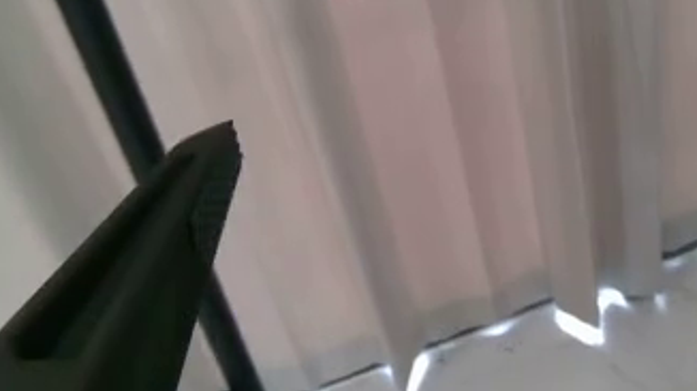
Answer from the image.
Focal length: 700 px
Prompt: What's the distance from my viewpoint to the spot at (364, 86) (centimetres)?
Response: Around 115.8 cm

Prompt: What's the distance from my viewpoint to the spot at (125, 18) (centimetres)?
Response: Around 104.0 cm

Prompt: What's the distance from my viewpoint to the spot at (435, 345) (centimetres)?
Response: Around 146.3 cm

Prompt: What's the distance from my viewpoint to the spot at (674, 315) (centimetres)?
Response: Around 136.6 cm

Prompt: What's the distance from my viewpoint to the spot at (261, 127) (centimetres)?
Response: Around 115.3 cm

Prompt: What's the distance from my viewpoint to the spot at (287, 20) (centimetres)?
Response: Around 105.4 cm

